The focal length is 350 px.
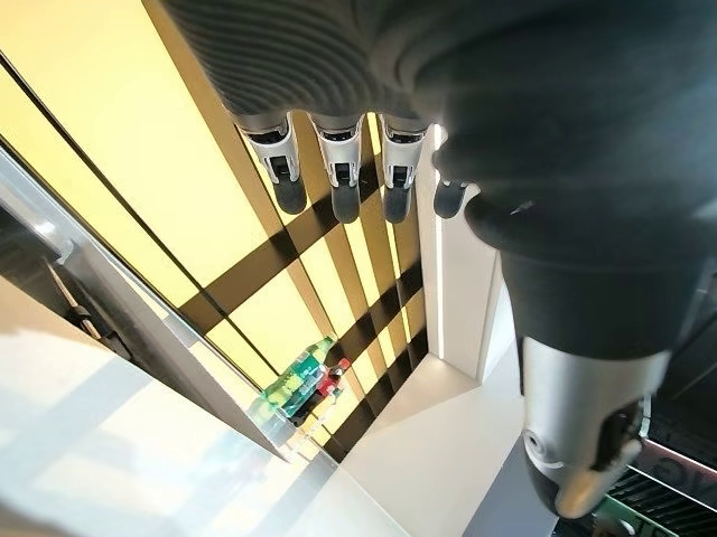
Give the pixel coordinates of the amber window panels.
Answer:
(133, 201)

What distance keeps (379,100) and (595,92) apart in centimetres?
4.3

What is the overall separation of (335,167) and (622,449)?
14.2 centimetres

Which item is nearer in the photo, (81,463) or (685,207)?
(685,207)

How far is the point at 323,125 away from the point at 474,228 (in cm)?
8.2

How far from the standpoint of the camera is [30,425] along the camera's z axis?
139 mm

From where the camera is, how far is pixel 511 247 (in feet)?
0.212

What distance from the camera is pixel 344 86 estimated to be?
73 mm

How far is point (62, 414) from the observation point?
15.3 cm

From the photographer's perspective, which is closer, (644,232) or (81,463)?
(644,232)

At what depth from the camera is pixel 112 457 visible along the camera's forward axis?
0.548 feet

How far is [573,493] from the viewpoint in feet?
0.303

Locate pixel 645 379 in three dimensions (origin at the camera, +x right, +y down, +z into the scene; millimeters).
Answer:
(55, 18, 69)

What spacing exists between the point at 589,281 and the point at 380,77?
53 millimetres

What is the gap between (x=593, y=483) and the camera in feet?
0.290

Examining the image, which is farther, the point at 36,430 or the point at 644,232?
the point at 36,430

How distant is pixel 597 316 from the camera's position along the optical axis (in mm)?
63

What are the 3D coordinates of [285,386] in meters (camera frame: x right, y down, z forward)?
(-0.174, 0.210, 0.750)
